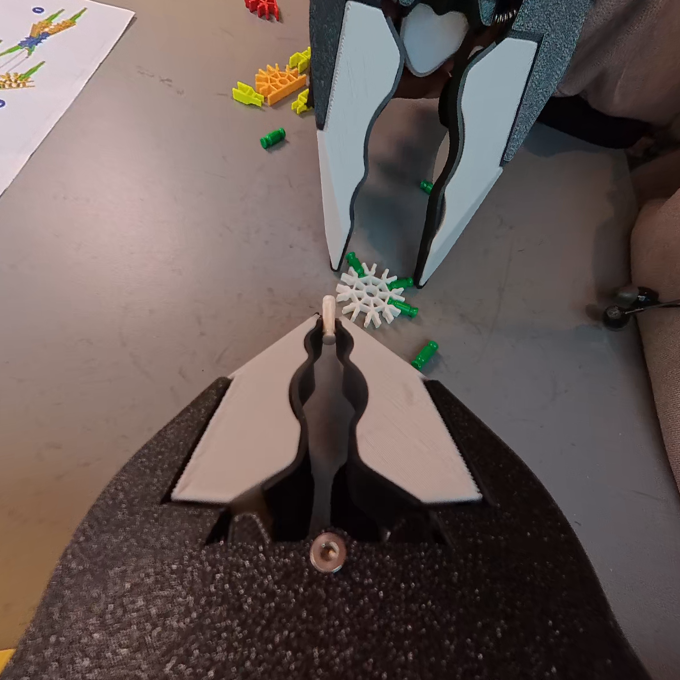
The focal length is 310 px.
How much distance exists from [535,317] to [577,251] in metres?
0.069

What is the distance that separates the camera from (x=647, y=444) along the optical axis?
0.176 metres

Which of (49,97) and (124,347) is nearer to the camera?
(124,347)

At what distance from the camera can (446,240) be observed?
6.41 inches

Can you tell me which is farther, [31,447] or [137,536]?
[31,447]

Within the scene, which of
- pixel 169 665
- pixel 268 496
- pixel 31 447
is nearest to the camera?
pixel 169 665

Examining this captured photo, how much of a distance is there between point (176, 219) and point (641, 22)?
29.9 cm

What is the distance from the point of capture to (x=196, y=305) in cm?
16.0

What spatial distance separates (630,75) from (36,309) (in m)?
0.383

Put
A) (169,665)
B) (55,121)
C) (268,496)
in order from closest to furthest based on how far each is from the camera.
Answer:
(169,665) < (268,496) < (55,121)

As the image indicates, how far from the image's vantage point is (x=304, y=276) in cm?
17.8

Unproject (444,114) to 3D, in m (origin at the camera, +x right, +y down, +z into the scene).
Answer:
(0.054, -0.117, 0.170)

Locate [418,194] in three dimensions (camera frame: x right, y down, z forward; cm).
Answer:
(5.2, -9.8, 21.7)

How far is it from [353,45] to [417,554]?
168 millimetres

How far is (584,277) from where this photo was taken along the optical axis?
0.215 meters

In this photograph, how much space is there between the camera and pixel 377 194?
21.0cm

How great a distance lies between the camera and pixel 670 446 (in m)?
0.169

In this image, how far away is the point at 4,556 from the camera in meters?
0.110

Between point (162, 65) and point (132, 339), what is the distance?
19.9 cm

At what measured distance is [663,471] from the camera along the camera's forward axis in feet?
0.563

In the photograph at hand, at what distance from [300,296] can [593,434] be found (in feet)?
0.581

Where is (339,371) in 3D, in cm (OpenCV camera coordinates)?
(-0.1, 1.7, 16.1)

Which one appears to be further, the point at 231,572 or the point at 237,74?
the point at 237,74
